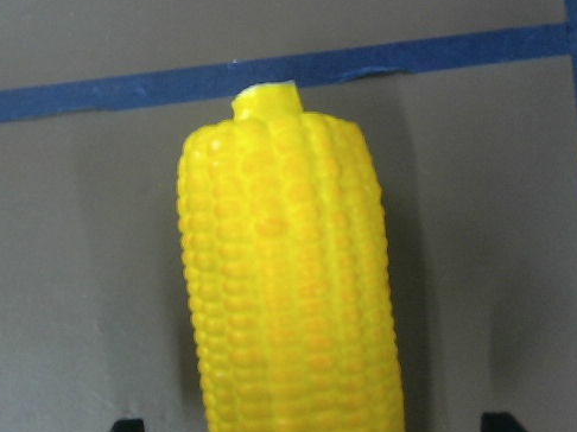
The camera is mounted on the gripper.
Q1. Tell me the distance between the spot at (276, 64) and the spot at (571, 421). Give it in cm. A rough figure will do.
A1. 14 cm.

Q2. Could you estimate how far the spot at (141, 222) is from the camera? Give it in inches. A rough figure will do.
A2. 6 in.

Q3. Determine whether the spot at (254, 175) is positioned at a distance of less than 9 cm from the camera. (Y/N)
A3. N.

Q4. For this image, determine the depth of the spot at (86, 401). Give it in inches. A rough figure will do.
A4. 6 in.

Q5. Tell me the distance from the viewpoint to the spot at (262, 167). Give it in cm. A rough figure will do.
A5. 12 cm.

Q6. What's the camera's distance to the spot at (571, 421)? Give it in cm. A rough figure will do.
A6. 17 cm.

